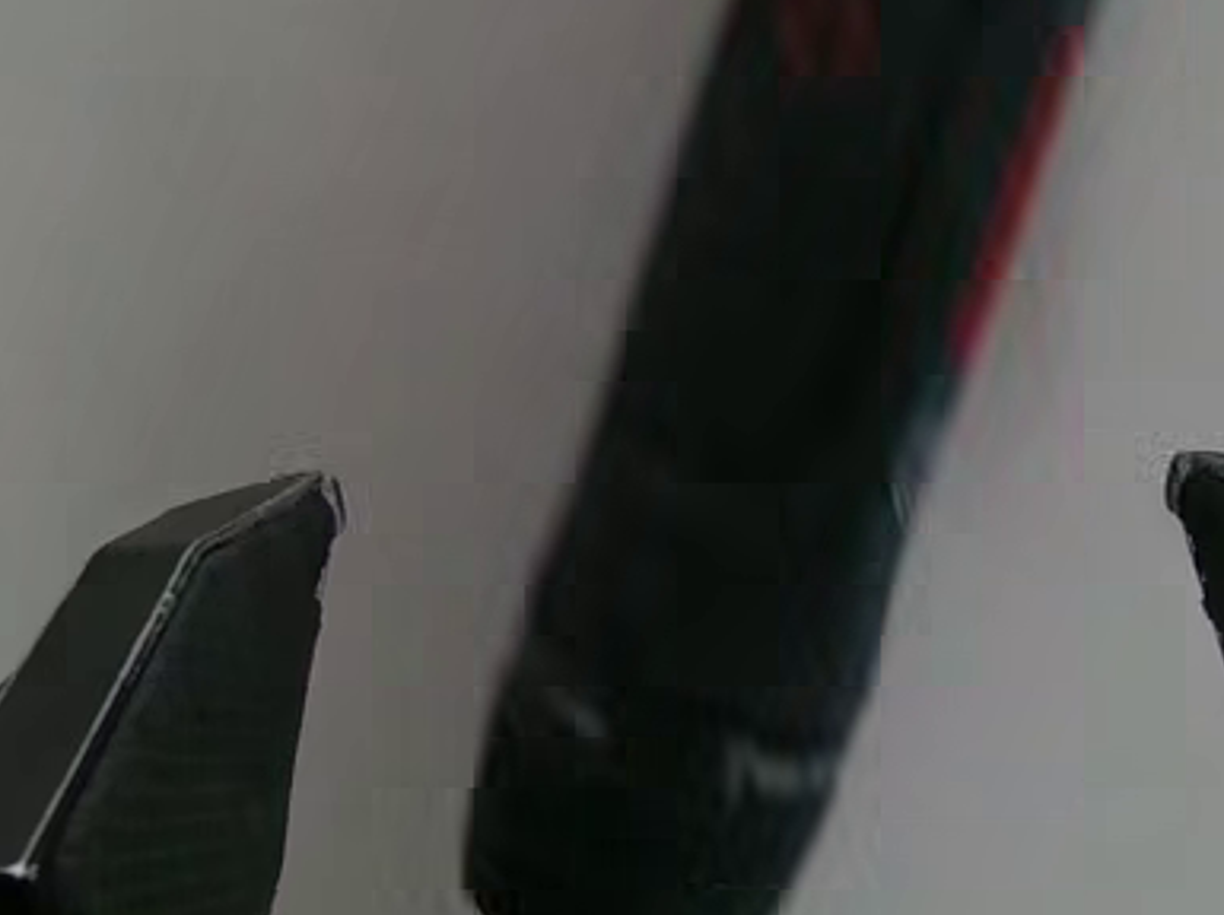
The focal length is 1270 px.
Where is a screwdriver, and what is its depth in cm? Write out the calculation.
Pixel: (879, 112)
Opposite edges: (620, 358), (927, 462)
Size in pixels = sqrt((927 - 620)^2 + (462 - 358)^2) = 324 px
Physical size: about 3.4 cm
Distance = focal length * physical size / size in pixels = 1270 * 3.4 / 324 = 13.3 cm
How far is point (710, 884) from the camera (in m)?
0.129
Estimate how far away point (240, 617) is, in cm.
8.1
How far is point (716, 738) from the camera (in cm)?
12.6
